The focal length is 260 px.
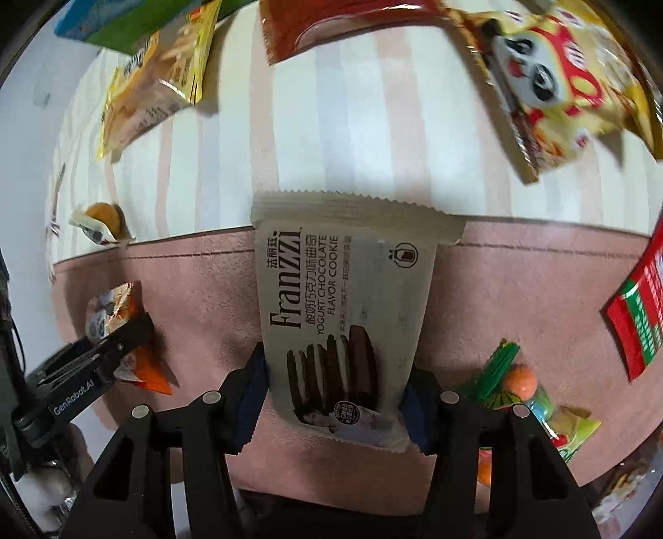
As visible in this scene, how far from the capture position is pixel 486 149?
77mm

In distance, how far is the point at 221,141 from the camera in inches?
4.29

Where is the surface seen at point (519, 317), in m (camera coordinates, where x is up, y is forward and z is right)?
(-0.016, 0.089, 0.085)

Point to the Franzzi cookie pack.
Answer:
[343, 315]

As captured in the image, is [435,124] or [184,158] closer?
[435,124]

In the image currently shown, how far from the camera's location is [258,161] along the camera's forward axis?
105 mm

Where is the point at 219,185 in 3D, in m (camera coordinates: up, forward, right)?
(0.048, 0.113, -0.054)

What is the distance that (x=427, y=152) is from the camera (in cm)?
8.4

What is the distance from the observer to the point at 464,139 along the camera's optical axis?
3.09 inches

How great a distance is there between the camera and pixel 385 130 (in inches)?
3.39

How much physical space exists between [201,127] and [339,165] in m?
0.087

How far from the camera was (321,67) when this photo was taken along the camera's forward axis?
0.087m

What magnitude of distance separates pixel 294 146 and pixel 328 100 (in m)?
0.026

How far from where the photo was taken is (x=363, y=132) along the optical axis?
89mm

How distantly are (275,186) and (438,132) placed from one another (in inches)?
2.84

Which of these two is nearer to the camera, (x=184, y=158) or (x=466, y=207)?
(x=466, y=207)

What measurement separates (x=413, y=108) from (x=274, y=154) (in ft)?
0.207
